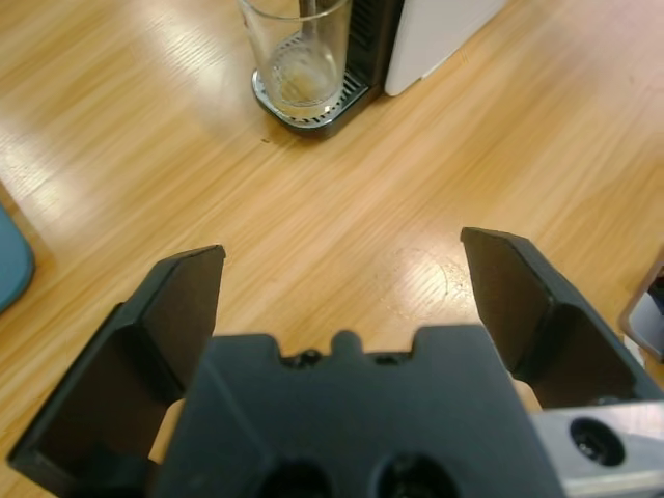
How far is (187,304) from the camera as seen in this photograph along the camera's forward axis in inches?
3.68

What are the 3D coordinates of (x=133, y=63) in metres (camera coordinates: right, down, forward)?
(-0.194, -0.194, 0.286)

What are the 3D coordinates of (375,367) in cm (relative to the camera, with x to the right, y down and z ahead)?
(0.6, 1.7, 5.2)

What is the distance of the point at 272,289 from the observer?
0.807 ft

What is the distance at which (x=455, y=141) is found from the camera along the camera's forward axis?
28.4 centimetres

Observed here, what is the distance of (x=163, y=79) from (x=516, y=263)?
0.338 meters

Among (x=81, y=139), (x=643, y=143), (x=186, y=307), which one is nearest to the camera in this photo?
(x=186, y=307)

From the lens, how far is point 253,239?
25.4 centimetres

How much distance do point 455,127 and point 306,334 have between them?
0.763ft

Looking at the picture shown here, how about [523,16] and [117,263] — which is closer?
[117,263]

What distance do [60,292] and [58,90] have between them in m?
0.192

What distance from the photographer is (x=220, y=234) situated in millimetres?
254

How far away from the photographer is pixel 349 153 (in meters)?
0.276

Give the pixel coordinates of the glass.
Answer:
(302, 53)

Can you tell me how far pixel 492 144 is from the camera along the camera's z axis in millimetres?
285

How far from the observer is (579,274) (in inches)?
10.26

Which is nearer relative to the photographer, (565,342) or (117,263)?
(565,342)

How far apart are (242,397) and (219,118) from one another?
0.958 feet
